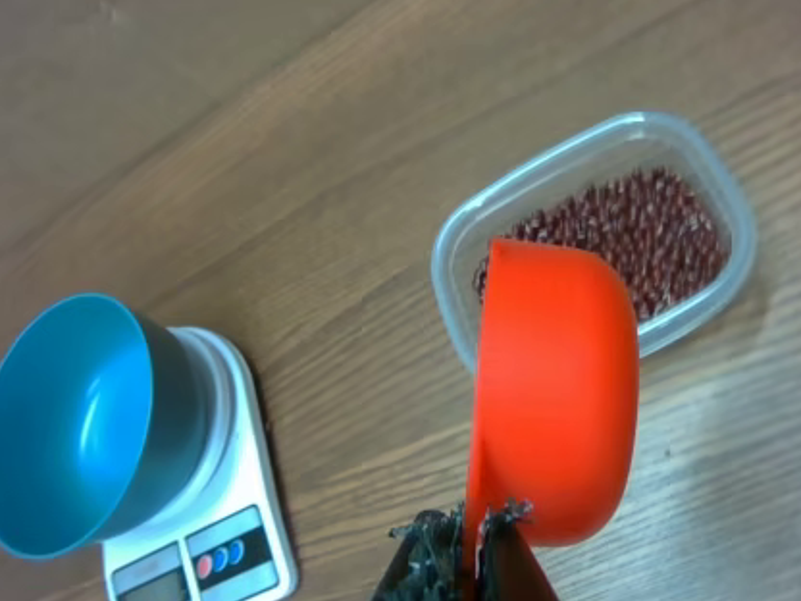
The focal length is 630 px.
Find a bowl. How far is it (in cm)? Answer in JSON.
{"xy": [93, 417], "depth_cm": 46.8}
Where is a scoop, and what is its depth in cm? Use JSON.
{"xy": [551, 445], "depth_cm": 10.3}
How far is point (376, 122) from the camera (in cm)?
49.3
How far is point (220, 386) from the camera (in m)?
0.434
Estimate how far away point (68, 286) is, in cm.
59.7
